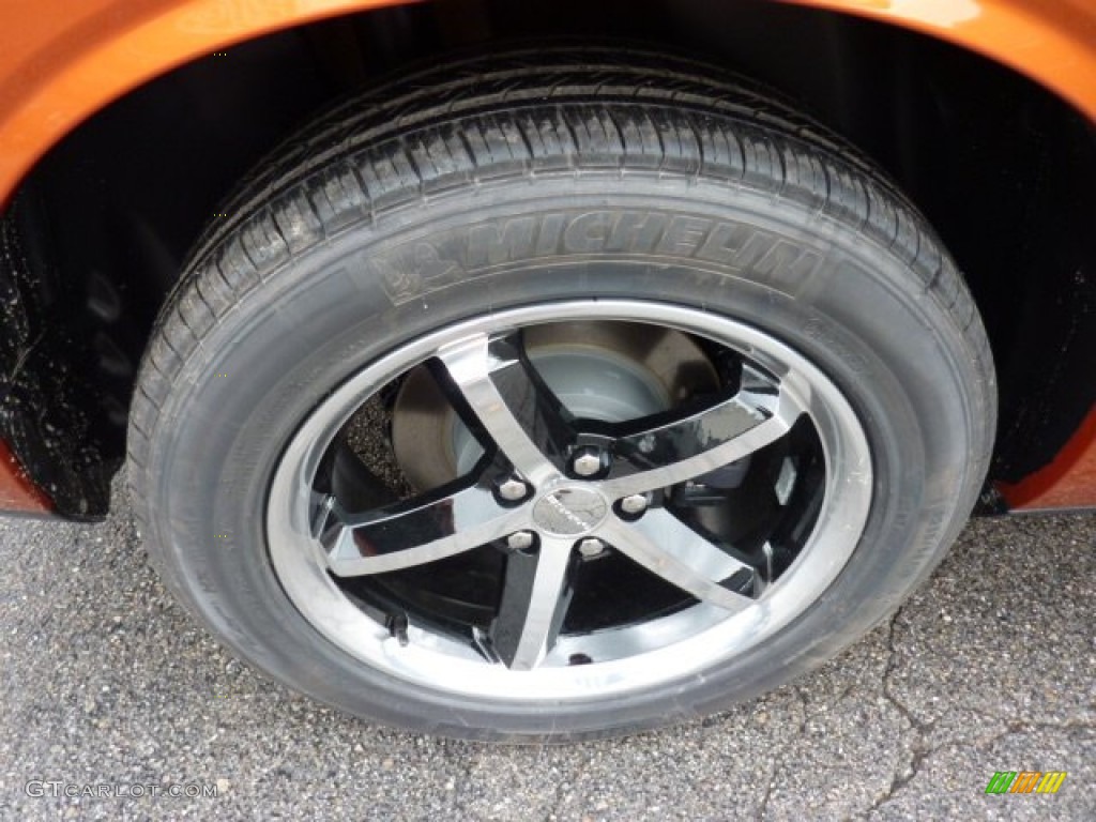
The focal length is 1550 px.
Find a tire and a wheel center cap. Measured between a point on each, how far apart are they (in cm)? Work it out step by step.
Tire: pixel (557, 405), depth ≈ 132.1 cm
Wheel center cap: pixel (569, 511), depth ≈ 133.3 cm
Offset across the image ≈ 9.2 cm
Depth offset = 133.3 - 132.1 = 1.2 cm
Straight-line distance = √(offset across the image² + depth offset²) = √(9.2² + 1.2²) = 9.3 cm
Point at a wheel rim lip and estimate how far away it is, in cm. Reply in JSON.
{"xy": [647, 658], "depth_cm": 143.8}
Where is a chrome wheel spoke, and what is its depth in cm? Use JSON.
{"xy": [700, 441], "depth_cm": 133.3}
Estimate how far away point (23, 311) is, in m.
1.265
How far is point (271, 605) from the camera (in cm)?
131.9
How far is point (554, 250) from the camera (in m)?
1.140
